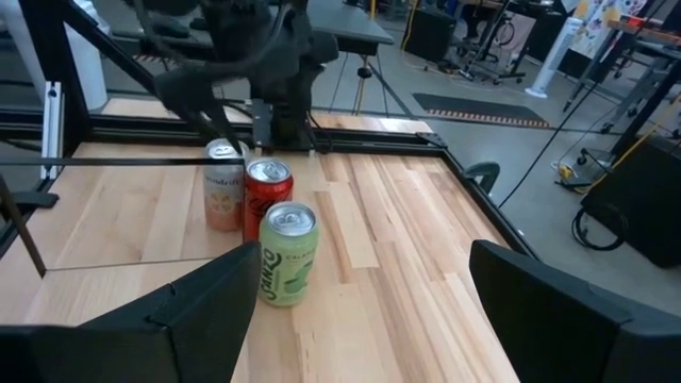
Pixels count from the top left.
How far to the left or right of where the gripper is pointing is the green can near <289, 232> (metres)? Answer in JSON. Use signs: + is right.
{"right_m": -0.061}

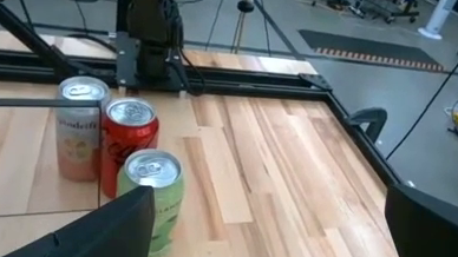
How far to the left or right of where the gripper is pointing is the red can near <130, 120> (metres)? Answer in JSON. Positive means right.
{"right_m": -0.131}

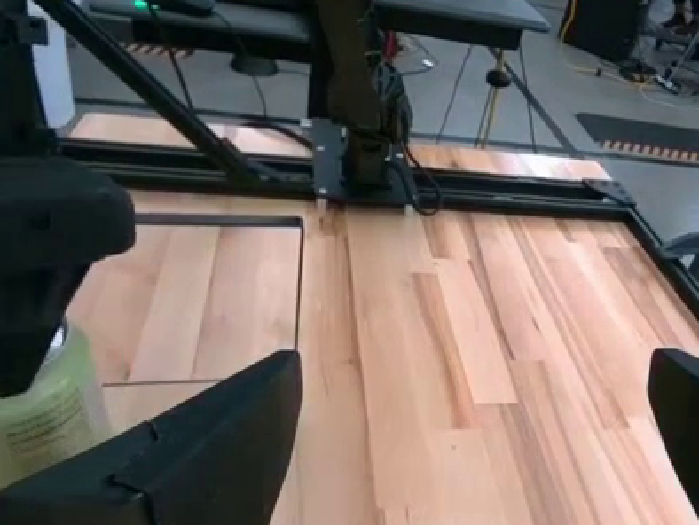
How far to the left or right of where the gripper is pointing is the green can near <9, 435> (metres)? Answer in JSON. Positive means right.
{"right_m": -0.190}

